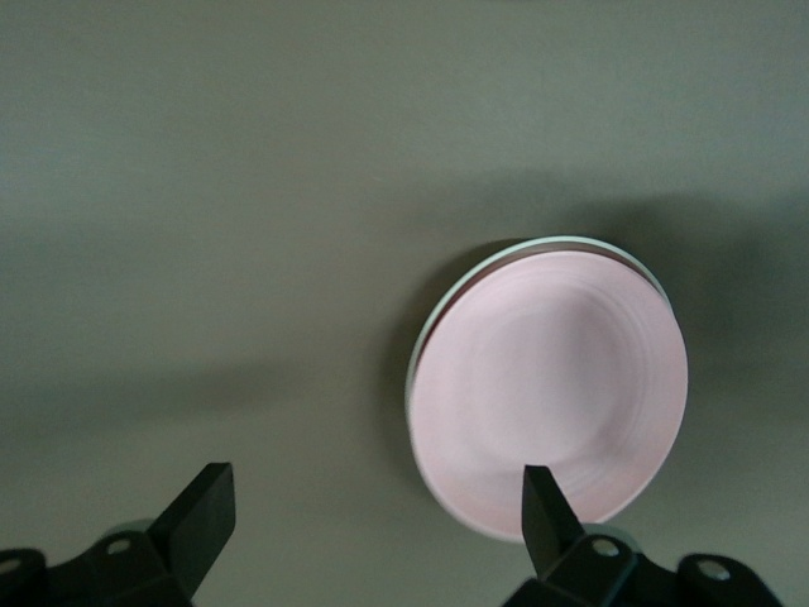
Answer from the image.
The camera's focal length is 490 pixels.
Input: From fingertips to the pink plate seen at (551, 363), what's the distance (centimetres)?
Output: 20 centimetres
